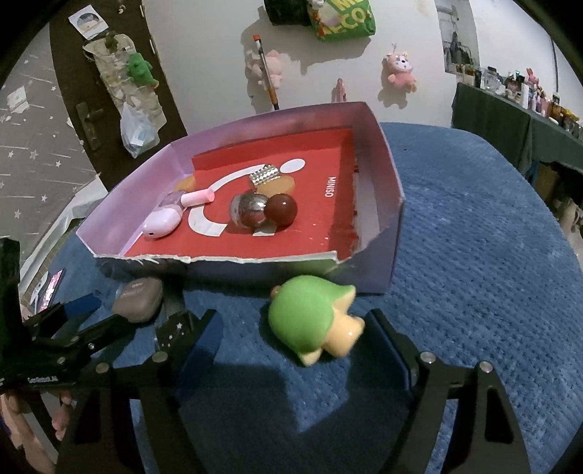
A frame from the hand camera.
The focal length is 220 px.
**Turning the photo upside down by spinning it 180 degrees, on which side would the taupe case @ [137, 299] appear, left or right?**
right

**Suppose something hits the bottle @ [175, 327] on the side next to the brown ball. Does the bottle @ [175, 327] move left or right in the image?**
left

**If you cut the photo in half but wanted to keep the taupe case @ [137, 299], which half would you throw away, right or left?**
right

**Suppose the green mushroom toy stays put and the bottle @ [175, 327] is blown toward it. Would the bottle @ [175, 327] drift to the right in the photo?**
yes

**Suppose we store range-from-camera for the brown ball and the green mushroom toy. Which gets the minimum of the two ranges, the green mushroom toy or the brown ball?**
the green mushroom toy

